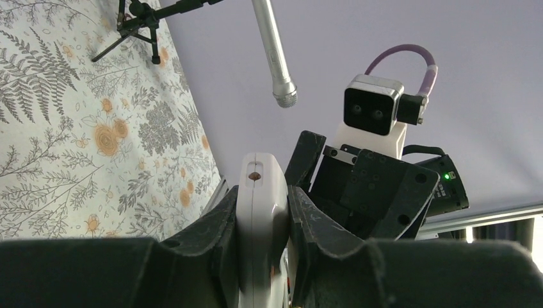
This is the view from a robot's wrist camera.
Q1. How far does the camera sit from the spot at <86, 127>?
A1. approximately 35.5 cm

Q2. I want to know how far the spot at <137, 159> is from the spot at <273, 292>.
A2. approximately 40.2 cm

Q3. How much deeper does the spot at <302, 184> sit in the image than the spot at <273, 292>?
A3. approximately 10.9 cm

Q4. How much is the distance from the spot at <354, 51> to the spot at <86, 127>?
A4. approximately 60.4 cm

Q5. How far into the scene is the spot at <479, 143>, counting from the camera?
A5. approximately 74.4 cm

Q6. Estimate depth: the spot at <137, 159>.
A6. approximately 44.6 cm

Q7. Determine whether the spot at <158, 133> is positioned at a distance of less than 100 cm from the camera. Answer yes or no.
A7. yes

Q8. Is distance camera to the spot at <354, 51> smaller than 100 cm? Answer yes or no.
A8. yes

